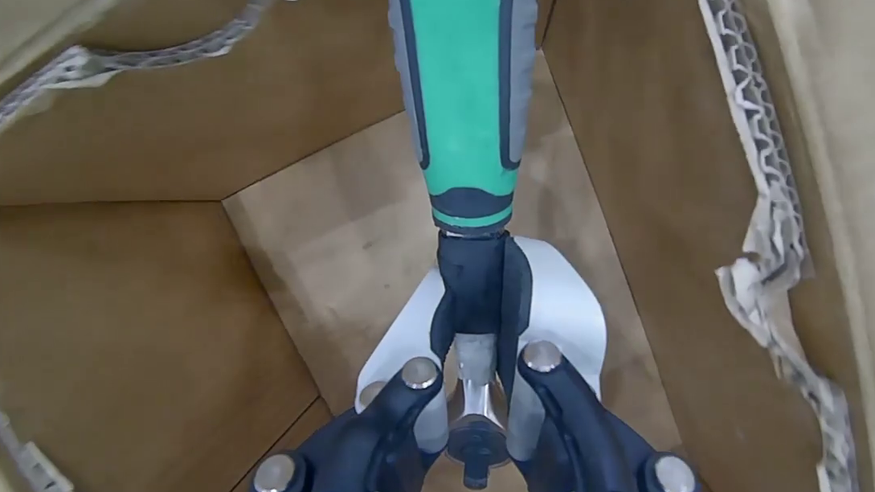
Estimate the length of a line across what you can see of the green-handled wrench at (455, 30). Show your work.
True size ≈ 2.8 cm
Edges: (393, 32), (534, 28)
Size in the image = √((534 - 393)² + (32 - 28)²) = 141 px
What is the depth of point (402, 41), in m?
0.078
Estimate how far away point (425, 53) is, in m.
0.078
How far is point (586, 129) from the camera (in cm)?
21.5
